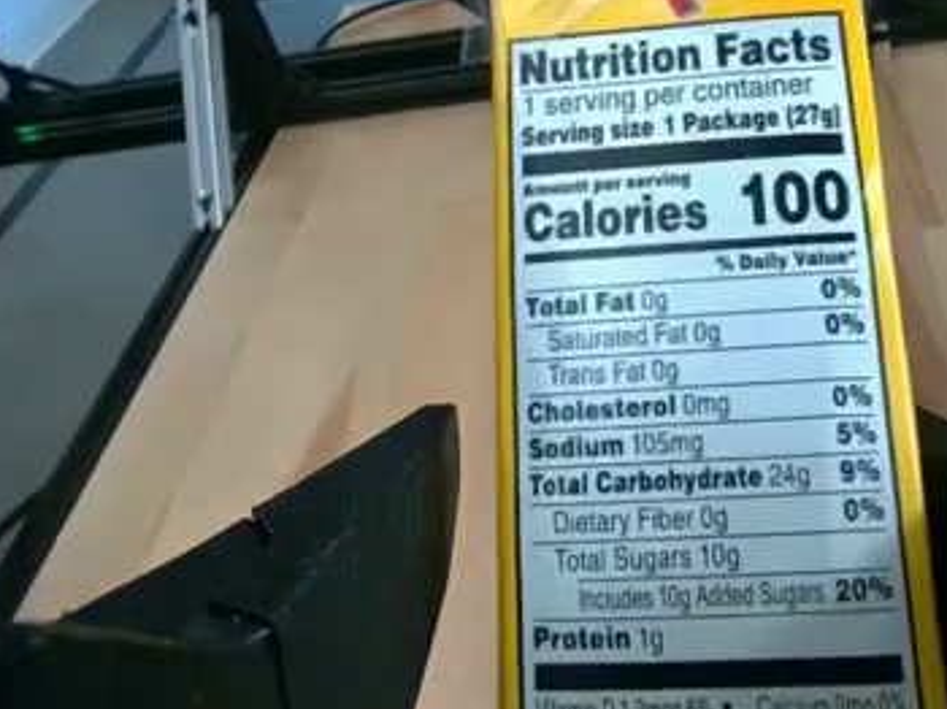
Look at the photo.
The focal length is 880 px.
Q: Depth of the yellow cereal box seen at (x=718, y=610) from the viewer (m)? A rough figure will do.
A: 0.08 m
